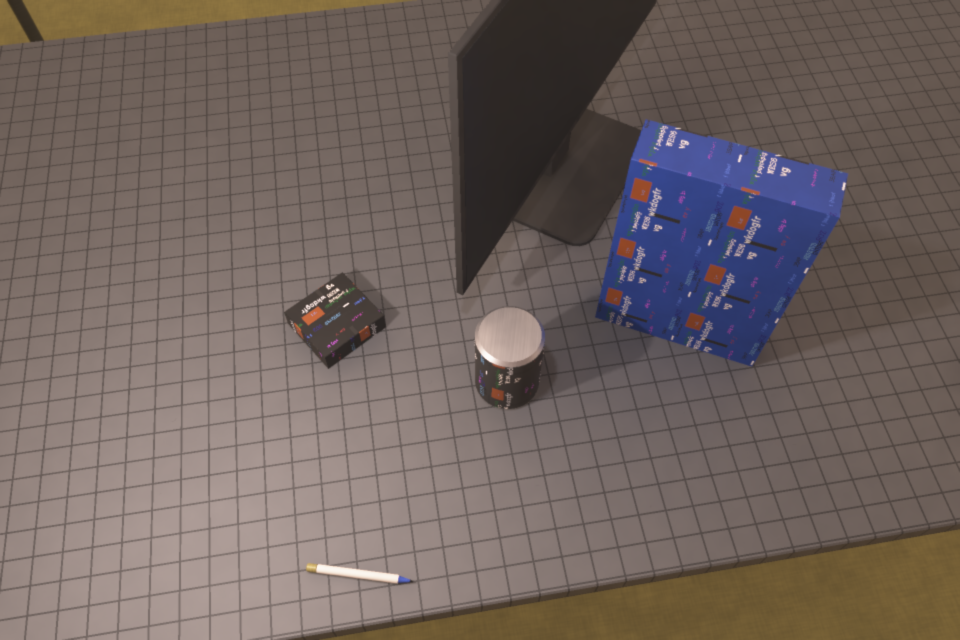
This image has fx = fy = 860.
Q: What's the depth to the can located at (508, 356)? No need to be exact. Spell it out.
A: eight hundred eighty-five millimetres
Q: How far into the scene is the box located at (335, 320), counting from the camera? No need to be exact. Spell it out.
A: one thousand one millimetres
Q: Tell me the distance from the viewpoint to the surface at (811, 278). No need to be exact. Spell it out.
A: one thousand sixty-eight millimetres
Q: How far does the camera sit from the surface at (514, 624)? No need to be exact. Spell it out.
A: one thousand five hundred forty-four millimetres
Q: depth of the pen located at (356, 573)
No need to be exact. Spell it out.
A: eight hundred seventy-two millimetres
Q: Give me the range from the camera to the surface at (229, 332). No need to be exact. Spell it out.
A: one thousand twenty-six millimetres
